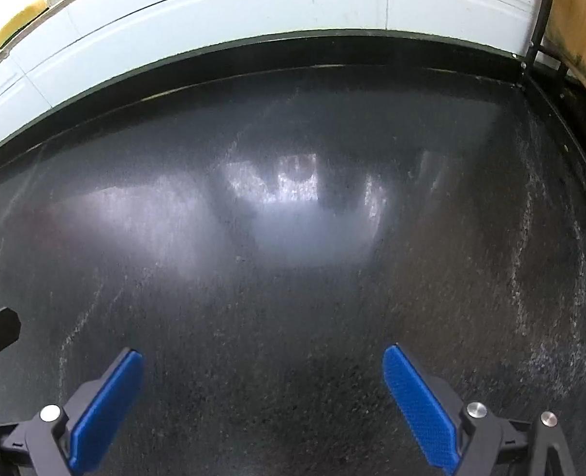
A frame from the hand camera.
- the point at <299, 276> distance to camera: 0.188 metres
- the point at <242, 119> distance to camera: 0.262 metres
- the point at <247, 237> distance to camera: 0.203 metres
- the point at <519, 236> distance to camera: 0.187 metres
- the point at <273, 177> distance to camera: 0.225 metres
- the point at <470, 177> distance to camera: 0.214 metres
